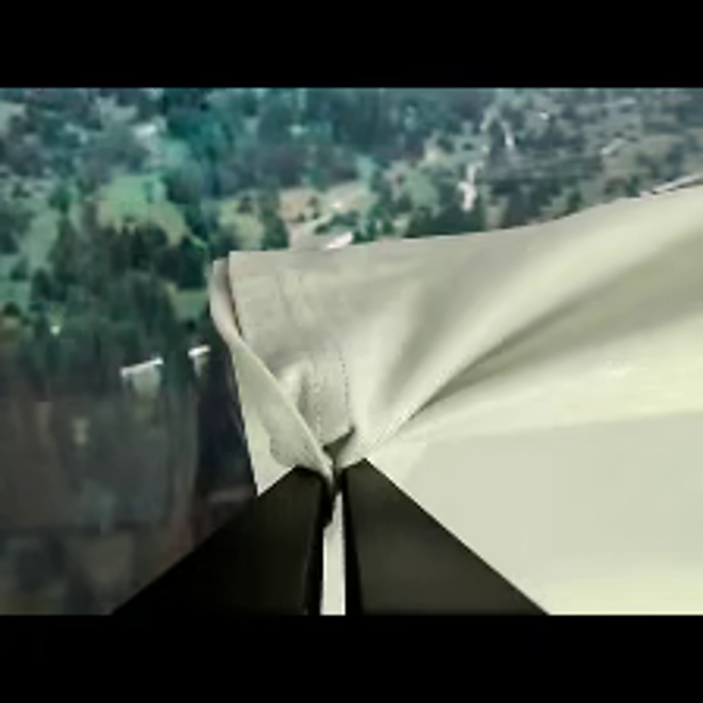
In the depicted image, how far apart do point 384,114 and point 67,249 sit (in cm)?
12.8

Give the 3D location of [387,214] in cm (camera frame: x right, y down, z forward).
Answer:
(2.3, -5.7, 29.0)

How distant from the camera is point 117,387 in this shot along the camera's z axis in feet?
0.980

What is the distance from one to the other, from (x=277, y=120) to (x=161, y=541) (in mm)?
180

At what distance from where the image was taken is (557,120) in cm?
28.8

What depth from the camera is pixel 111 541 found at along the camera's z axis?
32.1 centimetres

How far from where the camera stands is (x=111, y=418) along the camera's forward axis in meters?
0.303

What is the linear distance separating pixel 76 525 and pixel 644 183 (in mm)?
271

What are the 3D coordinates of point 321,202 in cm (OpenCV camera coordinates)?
(-0.2, -6.1, 28.5)

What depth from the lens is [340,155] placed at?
0.281m

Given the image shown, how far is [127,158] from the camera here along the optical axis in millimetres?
273

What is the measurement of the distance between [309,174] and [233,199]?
3.0cm

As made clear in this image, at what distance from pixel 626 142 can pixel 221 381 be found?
0.185 meters

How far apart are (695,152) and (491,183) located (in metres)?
0.084

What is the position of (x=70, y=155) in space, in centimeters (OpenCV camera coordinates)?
(-9.2, -7.5, 27.0)

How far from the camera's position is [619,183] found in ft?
0.980

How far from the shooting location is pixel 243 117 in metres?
0.273

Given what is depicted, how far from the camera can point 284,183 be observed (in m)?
0.282
